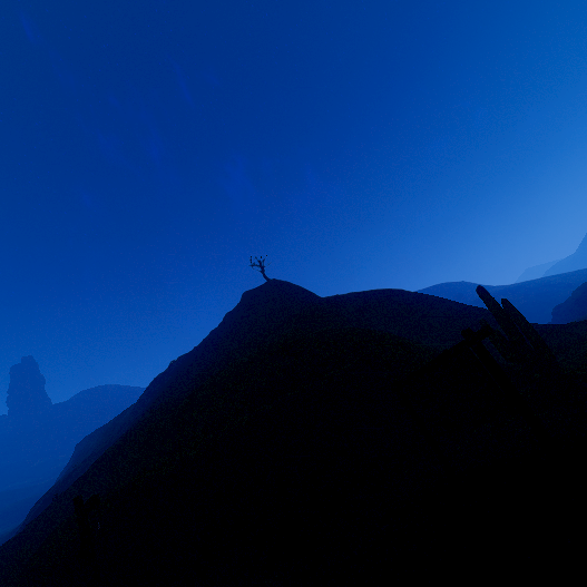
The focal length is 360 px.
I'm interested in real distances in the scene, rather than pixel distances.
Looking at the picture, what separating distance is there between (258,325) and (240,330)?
453 centimetres

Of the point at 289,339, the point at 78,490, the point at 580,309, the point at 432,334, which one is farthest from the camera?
the point at 580,309

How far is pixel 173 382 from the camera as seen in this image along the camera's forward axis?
36.8m

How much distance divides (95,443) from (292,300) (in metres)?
42.1

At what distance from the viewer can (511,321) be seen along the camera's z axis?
13932 millimetres

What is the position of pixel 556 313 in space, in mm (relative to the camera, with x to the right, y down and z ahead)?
(53782, 4433, 76626)

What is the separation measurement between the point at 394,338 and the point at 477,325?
1712cm

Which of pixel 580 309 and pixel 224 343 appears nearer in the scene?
pixel 224 343

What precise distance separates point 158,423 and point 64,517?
10.0m

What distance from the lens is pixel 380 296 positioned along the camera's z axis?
34490 millimetres

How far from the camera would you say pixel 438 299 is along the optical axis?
113ft

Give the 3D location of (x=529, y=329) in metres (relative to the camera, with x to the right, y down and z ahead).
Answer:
(8.32, 1.32, 13.13)

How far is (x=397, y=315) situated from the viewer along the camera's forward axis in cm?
3248

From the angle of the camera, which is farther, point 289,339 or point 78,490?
point 78,490

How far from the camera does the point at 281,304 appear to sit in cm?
3705

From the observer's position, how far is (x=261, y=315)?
3701cm

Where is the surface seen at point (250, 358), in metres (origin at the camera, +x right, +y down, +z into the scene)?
(-2.23, 3.24, 17.36)

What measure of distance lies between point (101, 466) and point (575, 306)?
8278cm

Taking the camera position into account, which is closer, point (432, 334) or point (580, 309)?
point (432, 334)

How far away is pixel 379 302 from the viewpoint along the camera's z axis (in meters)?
33.9

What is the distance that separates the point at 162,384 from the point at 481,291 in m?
43.6

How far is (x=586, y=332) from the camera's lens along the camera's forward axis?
22914mm

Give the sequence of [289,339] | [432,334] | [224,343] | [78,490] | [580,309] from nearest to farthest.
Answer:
1. [289,339]
2. [78,490]
3. [432,334]
4. [224,343]
5. [580,309]
